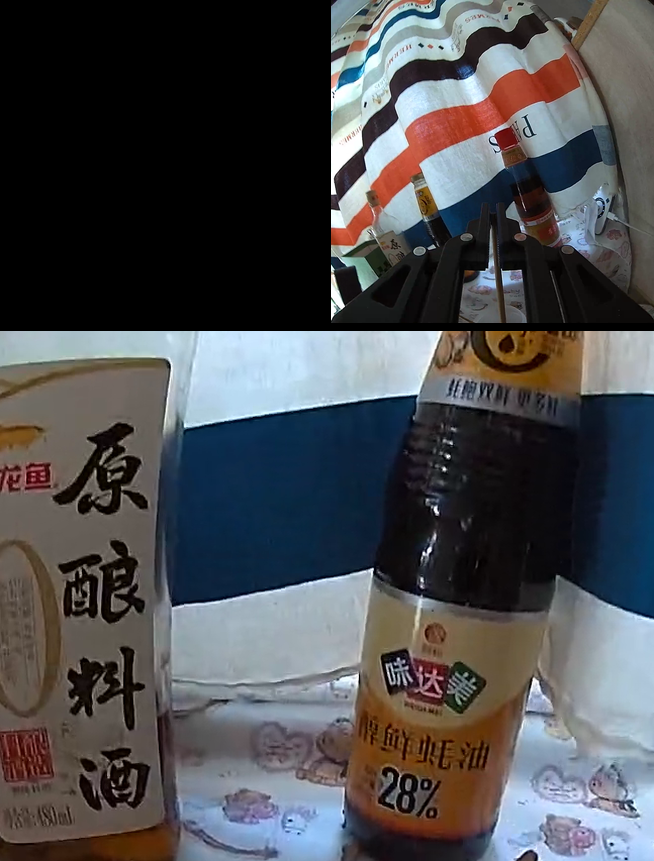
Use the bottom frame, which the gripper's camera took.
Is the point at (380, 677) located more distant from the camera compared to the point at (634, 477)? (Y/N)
Y.
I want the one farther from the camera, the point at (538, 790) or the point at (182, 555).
It would be the point at (538, 790).
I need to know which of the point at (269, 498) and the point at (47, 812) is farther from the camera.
The point at (269, 498) sits farther back.
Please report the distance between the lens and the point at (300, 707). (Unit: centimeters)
27.5 centimeters.
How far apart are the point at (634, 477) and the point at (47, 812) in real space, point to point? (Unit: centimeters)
It comes to 20.1 centimeters.
